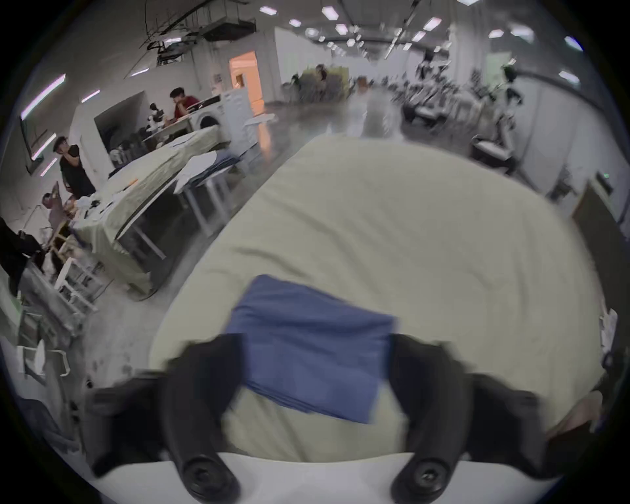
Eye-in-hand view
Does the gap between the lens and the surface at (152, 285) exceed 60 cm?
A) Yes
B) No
A) Yes
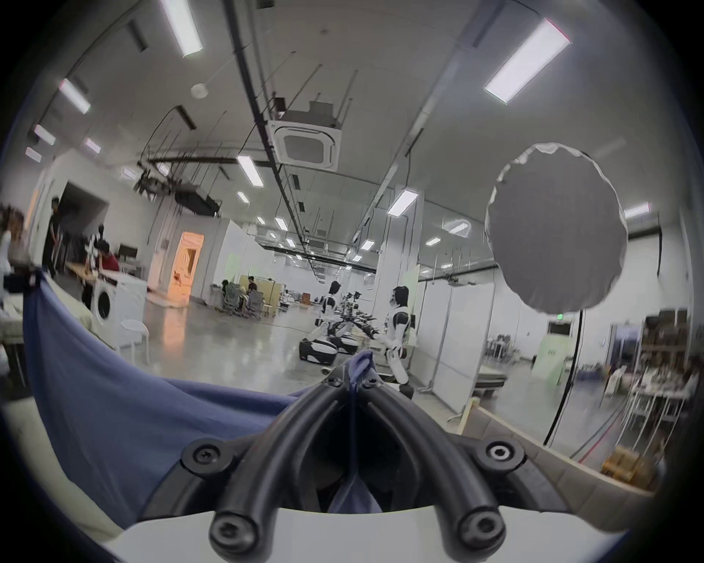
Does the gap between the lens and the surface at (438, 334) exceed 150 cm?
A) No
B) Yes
B) Yes
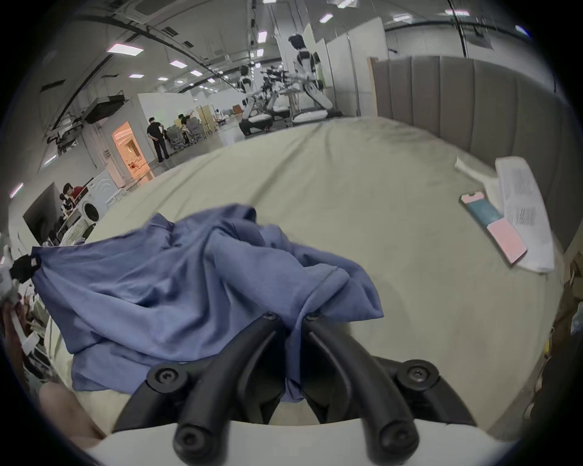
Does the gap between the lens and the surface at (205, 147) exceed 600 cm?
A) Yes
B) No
B) No
